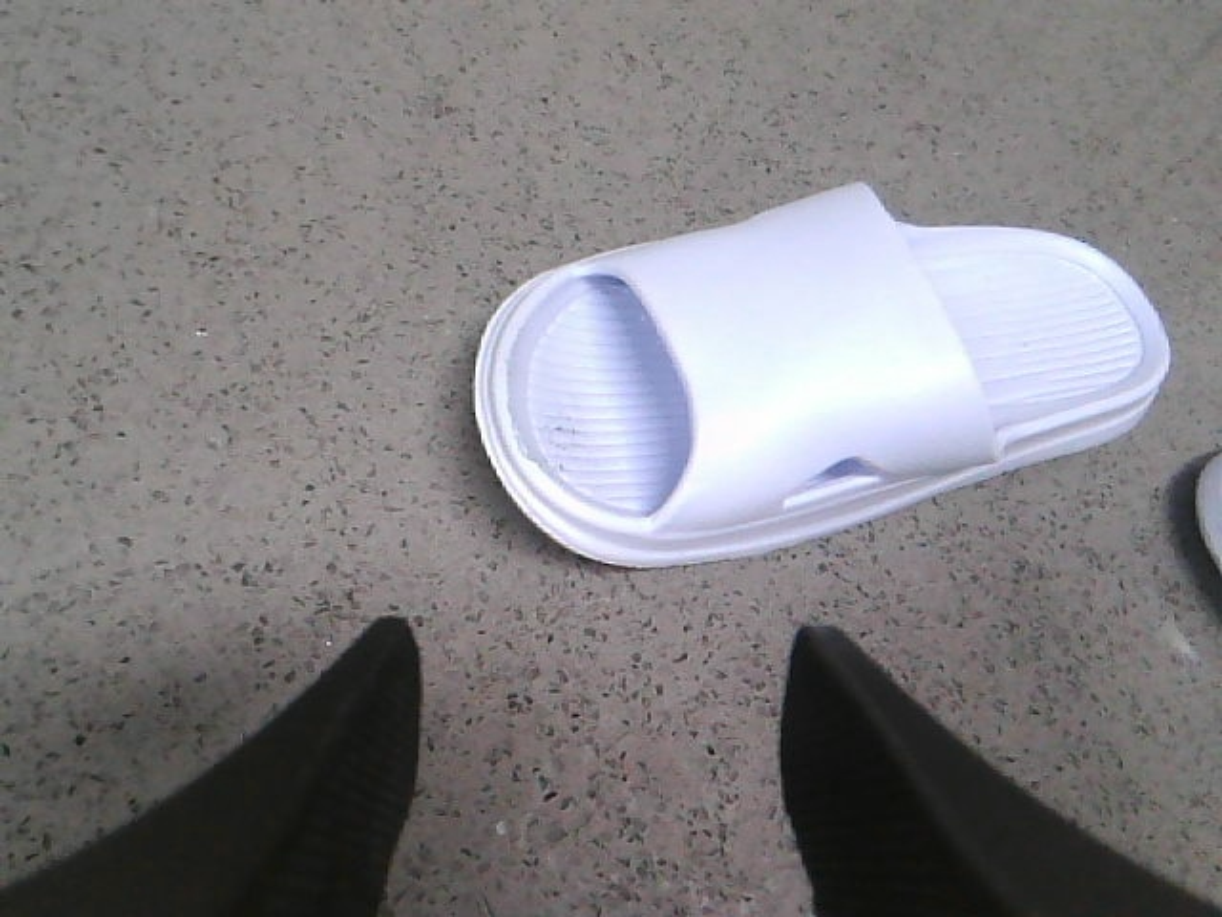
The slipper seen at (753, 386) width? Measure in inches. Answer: 3.6
